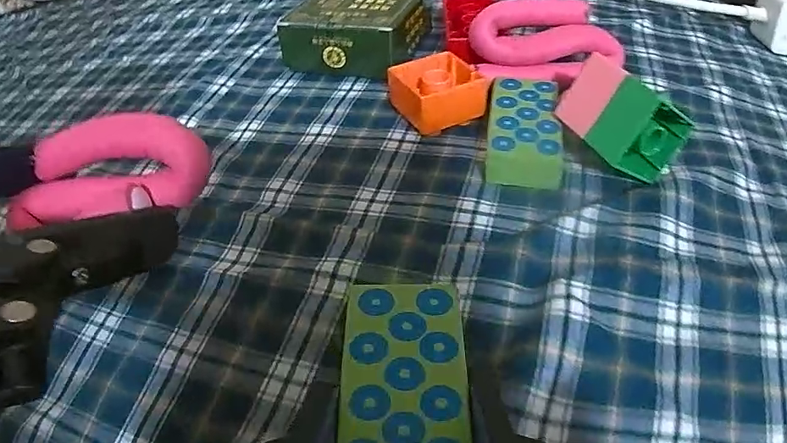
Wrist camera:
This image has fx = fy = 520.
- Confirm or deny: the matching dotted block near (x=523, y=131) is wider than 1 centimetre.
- Yep.
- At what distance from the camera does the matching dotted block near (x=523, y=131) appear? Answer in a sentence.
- The matching dotted block near (x=523, y=131) is at a depth of 19.5 centimetres.
